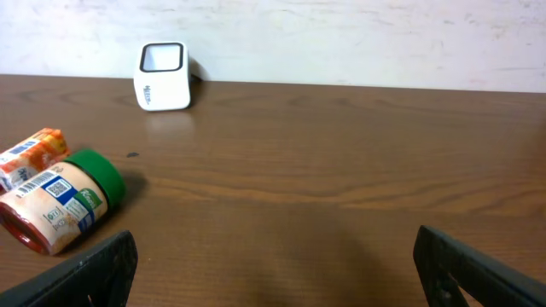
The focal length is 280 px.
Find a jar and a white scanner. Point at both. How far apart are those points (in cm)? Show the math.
Jar: pixel (59, 200), depth: about 23.2 cm
White scanner: pixel (162, 77), depth: about 44.1 cm
Offset across the image: about 16.2 cm
Depth offset = 44.1 - 23.2 = 20.9 cm
Distance = sqrt(offset across the image^2 + depth offset^2) = sqrt(16.2^2 + 20.9^2) = 26.4 cm
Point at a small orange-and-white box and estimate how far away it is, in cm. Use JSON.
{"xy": [31, 153], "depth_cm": 30.2}
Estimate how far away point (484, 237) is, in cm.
27.2
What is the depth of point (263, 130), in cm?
42.8
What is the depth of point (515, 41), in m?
0.50
